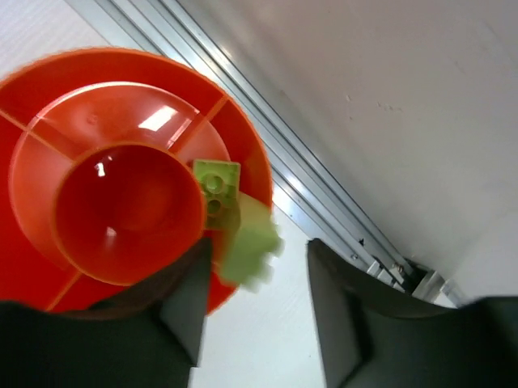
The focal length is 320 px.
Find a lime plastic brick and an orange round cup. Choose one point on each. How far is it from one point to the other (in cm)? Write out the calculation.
Lime plastic brick: at (216, 175), depth ≈ 19.9 cm
Orange round cup: at (128, 212), depth ≈ 21.1 cm
Offset in the image plane ≈ 6.5 cm
Depth offset = 21.1 - 19.9 = 1.2 cm
Distance = sqrt(offset in the image plane^2 + depth offset^2) = sqrt(6.5^2 + 1.2^2) = 6.6 cm
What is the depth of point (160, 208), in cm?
21.5
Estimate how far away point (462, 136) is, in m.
0.165
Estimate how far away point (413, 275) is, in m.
0.417
